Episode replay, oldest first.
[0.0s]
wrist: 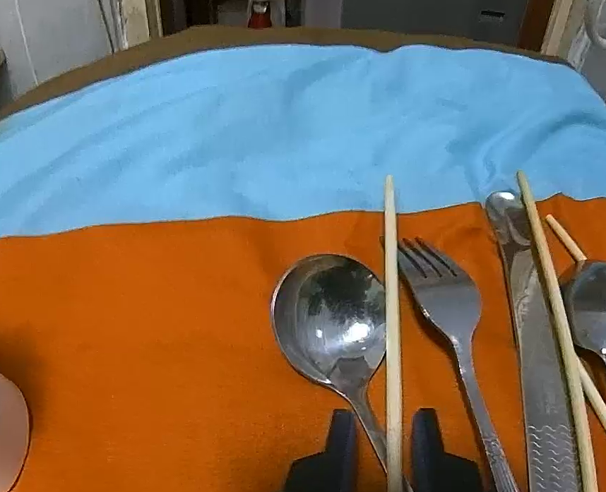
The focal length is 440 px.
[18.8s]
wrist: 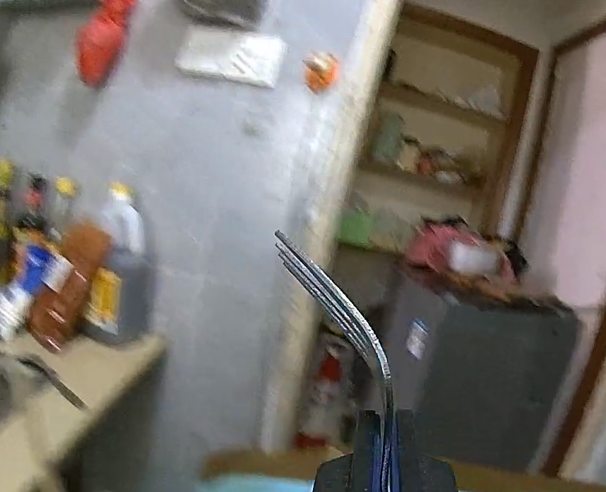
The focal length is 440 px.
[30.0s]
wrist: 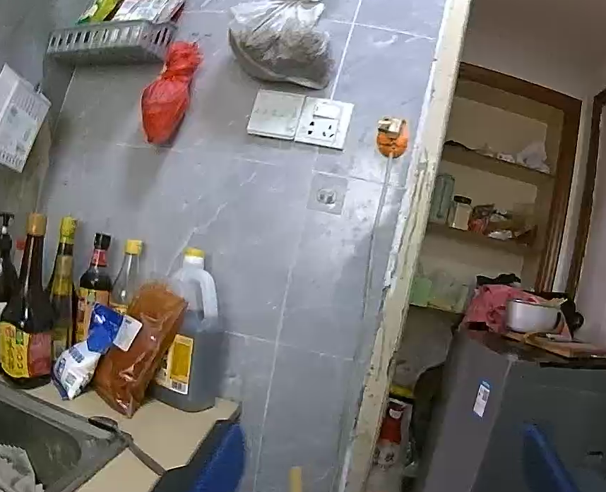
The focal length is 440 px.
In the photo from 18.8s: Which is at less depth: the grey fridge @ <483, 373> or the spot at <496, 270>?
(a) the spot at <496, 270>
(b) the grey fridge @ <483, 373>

b

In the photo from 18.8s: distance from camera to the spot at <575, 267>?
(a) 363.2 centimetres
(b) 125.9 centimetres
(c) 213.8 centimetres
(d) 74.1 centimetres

b

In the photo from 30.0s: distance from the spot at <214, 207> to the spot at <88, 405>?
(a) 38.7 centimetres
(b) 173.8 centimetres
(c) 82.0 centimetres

a

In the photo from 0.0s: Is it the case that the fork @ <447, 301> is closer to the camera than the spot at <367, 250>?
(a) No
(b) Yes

b

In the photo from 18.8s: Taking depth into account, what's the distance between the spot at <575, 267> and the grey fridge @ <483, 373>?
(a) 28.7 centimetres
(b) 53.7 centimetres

b

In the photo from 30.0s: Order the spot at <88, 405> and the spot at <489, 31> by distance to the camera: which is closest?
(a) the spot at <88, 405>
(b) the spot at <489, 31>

a

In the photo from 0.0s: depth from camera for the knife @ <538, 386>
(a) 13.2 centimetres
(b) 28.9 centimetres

a

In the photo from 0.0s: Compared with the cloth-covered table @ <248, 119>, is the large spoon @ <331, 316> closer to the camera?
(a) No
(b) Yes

b

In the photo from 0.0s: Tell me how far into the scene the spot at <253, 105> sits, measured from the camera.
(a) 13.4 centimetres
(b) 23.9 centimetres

b

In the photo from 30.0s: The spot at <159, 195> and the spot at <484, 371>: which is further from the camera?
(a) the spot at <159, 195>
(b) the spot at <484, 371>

b

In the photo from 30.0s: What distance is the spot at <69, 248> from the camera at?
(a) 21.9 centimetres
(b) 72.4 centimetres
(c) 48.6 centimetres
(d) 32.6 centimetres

b

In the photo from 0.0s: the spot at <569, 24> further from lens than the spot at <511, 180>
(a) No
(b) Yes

b

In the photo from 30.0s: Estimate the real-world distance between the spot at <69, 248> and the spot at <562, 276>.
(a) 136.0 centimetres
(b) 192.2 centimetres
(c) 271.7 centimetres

b

